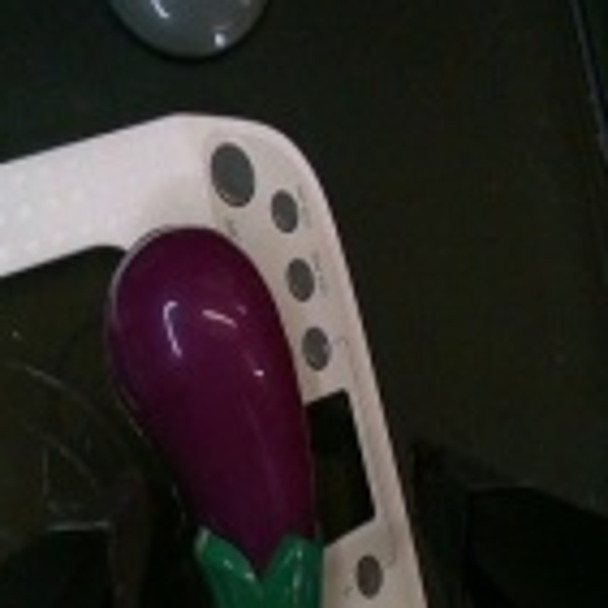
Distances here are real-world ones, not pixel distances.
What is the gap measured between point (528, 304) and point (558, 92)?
2.44 inches

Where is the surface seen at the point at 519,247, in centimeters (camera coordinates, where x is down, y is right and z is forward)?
(-1.4, 7.6, 24.5)

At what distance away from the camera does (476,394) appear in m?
0.233

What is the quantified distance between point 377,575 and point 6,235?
120 millimetres

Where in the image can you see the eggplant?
[226,429]

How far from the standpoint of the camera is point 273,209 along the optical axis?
0.193 metres

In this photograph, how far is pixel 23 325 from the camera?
16.8 cm

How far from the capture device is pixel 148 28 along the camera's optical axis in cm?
21.1

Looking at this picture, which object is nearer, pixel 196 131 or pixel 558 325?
pixel 196 131

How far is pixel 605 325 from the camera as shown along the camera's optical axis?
0.252m

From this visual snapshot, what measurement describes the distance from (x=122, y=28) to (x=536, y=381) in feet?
0.540

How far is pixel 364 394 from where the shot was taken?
19.6 centimetres

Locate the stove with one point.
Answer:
[36,536]

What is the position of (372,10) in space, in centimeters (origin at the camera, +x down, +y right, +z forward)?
(-7.5, 2.3, 24.0)

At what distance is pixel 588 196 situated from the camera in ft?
0.843

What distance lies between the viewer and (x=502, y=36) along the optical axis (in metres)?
0.254

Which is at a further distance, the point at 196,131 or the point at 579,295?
the point at 579,295

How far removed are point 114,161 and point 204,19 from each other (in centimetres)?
5.8
